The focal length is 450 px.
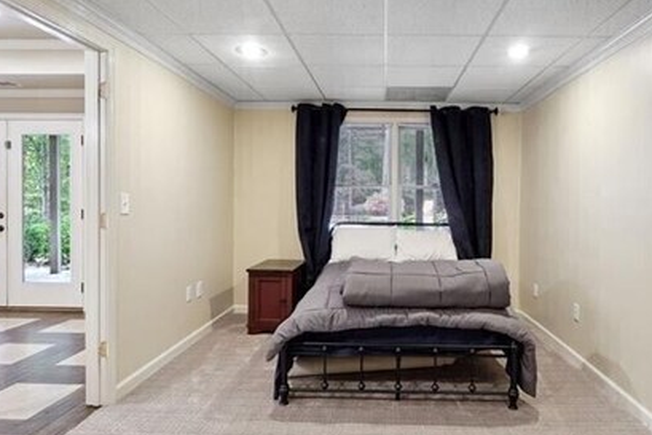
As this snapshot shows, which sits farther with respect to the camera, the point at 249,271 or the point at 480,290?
the point at 249,271

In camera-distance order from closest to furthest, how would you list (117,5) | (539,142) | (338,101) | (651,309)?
(651,309)
(117,5)
(539,142)
(338,101)

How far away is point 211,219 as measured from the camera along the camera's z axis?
4340 millimetres

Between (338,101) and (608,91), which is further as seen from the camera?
(338,101)

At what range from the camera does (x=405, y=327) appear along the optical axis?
8.66 feet

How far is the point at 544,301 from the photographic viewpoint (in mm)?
3722

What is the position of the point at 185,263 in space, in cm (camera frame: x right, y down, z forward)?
(-110, 37, 381)

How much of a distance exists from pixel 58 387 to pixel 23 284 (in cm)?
249

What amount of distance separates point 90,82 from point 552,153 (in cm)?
340

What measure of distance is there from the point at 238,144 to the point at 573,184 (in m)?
3.33

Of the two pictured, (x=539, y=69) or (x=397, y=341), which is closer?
(x=397, y=341)

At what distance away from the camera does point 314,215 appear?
182 inches

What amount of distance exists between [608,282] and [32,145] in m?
5.53

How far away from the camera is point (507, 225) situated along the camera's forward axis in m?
4.47

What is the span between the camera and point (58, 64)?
429 centimetres

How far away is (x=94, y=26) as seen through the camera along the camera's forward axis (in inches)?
106

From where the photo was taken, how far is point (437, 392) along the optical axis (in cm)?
275

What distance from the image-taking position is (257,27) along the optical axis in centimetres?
271

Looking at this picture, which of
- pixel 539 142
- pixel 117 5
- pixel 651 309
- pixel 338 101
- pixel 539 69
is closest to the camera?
pixel 651 309

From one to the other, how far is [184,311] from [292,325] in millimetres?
1431

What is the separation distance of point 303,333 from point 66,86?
3746 millimetres

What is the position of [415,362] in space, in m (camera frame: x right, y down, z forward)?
(0.61, 0.98, 2.96)

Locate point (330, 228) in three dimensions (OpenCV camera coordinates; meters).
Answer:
(0.08, 0.12, 4.70)
